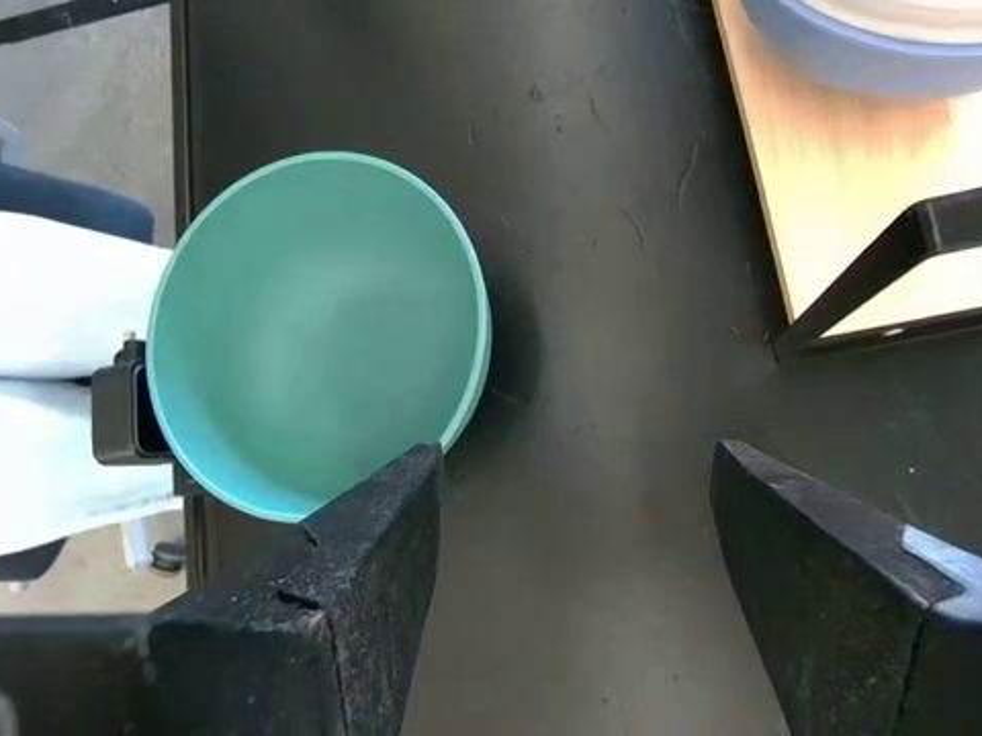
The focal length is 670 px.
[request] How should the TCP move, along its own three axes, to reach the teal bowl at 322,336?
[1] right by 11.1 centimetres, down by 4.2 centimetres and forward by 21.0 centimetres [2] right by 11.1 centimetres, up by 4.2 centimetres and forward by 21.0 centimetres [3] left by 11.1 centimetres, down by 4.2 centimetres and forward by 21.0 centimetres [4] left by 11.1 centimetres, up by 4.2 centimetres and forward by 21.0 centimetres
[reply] 3
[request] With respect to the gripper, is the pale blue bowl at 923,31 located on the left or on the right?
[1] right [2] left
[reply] 1
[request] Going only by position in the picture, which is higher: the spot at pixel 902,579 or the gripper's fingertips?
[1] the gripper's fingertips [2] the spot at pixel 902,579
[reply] 1
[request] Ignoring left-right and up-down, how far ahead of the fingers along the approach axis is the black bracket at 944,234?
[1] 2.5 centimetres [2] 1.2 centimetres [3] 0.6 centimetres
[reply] 1
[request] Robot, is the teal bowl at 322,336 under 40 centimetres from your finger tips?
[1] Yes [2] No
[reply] 1
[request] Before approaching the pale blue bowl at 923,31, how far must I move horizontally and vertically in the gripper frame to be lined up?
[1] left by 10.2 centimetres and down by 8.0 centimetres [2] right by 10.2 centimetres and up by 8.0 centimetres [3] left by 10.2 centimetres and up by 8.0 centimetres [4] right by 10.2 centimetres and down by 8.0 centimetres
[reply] 2
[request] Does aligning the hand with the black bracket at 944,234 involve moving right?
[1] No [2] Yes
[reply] 2
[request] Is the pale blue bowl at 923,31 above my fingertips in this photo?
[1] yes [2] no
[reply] 1
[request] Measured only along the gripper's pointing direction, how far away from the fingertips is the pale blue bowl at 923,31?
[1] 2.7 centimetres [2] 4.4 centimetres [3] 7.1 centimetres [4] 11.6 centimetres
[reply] 4
